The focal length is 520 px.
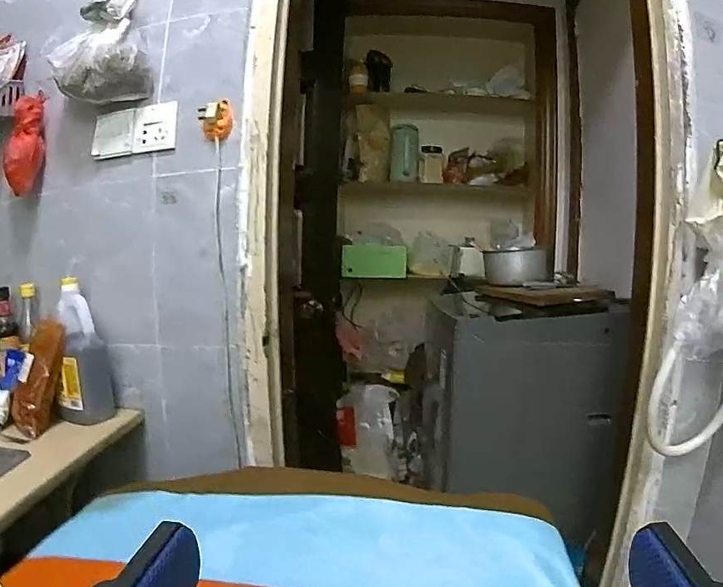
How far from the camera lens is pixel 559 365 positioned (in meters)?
1.172

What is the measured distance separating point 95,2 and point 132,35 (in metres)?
0.105

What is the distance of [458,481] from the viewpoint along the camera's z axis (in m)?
1.217

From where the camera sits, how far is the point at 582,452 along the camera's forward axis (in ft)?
3.924

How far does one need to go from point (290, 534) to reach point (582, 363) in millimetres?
944

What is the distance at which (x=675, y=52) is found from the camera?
0.726 meters

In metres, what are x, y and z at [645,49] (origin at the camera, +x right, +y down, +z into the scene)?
(0.521, -0.497, 0.800)

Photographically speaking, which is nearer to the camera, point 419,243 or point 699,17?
point 699,17

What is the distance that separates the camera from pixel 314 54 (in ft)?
5.347

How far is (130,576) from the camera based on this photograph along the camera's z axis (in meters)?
0.079

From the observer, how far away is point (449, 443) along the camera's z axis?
1213 mm

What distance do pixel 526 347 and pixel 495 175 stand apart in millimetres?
1103

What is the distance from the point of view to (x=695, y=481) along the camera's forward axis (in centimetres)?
77.3

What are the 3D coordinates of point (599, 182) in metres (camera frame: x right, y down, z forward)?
(0.780, -0.398, 1.564)

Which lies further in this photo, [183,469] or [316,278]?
[316,278]

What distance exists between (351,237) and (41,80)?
1.458m

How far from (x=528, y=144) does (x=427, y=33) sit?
67.9cm

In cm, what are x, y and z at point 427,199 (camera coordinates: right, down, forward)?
(27.3, -40.7, 216.2)

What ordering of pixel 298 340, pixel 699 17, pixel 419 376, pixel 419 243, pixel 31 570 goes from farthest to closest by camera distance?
pixel 419 243
pixel 419 376
pixel 298 340
pixel 699 17
pixel 31 570

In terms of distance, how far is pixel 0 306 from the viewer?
83.7cm

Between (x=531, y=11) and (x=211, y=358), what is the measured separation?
1923 mm

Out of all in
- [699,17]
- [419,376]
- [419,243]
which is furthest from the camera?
[419,243]

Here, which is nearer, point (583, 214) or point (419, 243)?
point (583, 214)
